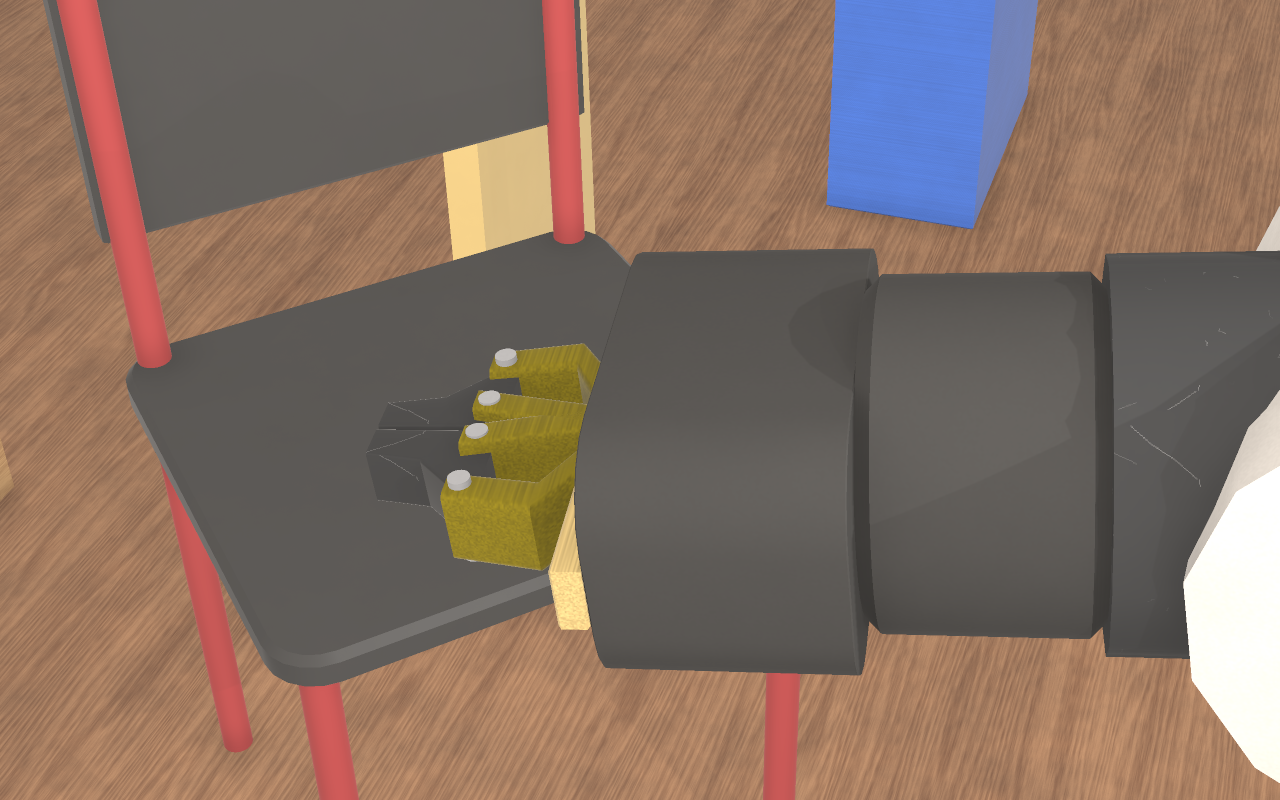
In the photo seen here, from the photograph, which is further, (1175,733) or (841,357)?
(1175,733)

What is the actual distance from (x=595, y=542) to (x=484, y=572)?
3.338ft

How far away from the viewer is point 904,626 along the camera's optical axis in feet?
1.154

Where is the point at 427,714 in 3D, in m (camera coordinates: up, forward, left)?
(-0.309, 1.860, 0.209)

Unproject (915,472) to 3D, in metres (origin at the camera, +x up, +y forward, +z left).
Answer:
(-0.013, 0.331, -0.048)

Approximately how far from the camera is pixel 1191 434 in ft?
1.047

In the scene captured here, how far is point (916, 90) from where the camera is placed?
2447mm

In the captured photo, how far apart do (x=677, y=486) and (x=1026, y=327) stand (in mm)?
68

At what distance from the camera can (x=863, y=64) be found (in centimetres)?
245.2

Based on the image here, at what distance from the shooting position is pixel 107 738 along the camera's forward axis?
6.051 ft

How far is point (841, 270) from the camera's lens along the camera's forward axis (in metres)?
0.370

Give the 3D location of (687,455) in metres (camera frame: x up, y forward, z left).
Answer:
(-0.010, 0.331, -0.008)

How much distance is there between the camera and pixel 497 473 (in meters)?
0.375

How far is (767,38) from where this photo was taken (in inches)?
118.40

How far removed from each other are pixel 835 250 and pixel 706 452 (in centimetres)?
6.8

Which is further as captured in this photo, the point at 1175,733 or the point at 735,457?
the point at 1175,733

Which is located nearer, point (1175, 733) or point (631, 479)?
point (631, 479)

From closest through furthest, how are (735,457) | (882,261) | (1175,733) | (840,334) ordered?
(735,457) < (840,334) < (1175,733) < (882,261)

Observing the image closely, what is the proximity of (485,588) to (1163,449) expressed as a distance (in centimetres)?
103.6

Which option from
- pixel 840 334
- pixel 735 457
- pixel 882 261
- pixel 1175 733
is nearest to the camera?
pixel 735 457

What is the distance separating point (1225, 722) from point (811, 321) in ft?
0.339

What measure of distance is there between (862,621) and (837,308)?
0.059 m

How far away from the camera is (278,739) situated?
6.032 ft
